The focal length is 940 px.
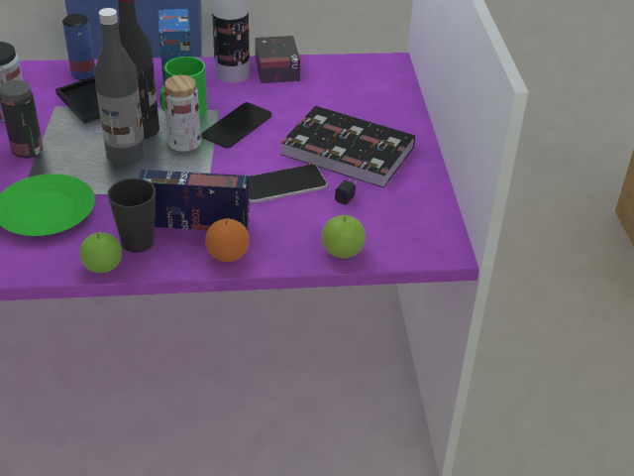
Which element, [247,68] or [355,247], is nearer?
[355,247]

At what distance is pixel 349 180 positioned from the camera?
1748 mm

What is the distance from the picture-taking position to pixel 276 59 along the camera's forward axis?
2021 millimetres

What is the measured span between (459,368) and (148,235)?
0.638m

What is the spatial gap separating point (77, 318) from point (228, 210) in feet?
2.814

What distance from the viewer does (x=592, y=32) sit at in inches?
138.80

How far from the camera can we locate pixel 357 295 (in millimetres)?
2421

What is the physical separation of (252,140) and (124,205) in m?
0.361

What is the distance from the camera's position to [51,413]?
2.107 metres

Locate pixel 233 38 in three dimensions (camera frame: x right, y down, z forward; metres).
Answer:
(-0.175, -0.418, 1.974)

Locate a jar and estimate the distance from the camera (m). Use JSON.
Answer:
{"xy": [21, 118], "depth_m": 1.749}

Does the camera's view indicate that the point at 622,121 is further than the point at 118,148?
Yes

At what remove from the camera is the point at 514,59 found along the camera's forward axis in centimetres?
335.3

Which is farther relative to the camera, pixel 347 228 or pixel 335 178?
pixel 335 178

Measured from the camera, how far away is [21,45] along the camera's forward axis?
3.336 m

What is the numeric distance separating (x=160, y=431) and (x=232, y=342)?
30.4 cm

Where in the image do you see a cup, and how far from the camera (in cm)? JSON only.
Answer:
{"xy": [136, 217], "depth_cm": 155.6}

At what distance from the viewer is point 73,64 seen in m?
2.008

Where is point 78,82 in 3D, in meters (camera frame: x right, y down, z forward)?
(-0.505, -0.329, 2.000)
